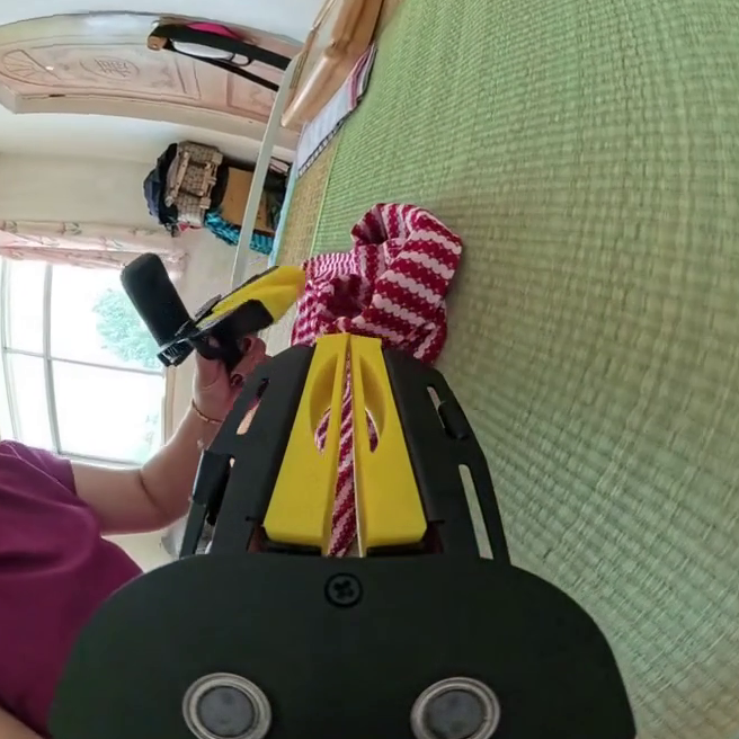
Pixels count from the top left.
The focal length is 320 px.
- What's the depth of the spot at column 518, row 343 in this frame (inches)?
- 6.1 inches
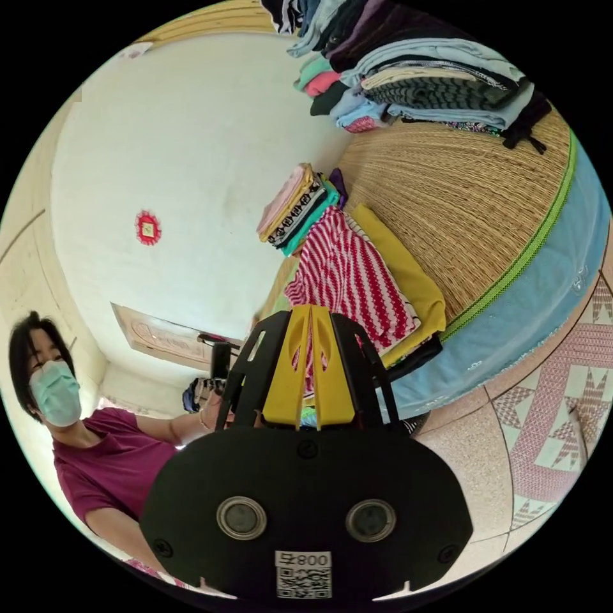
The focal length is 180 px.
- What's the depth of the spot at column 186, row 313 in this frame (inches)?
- 63.6 inches
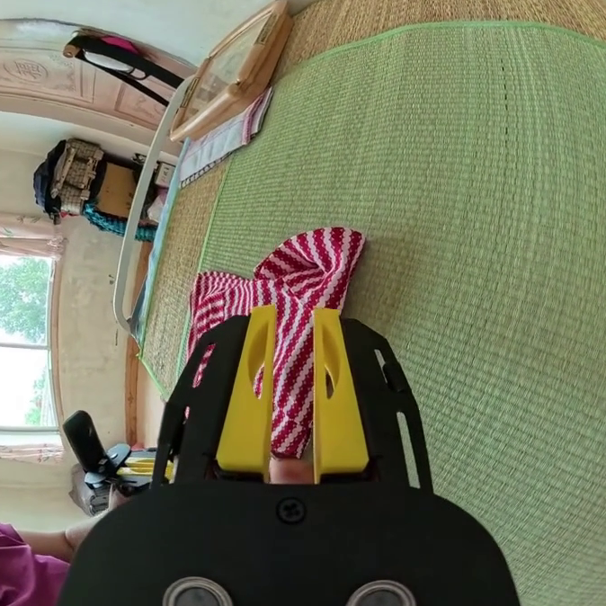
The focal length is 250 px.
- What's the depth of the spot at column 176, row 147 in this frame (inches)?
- 53.8 inches
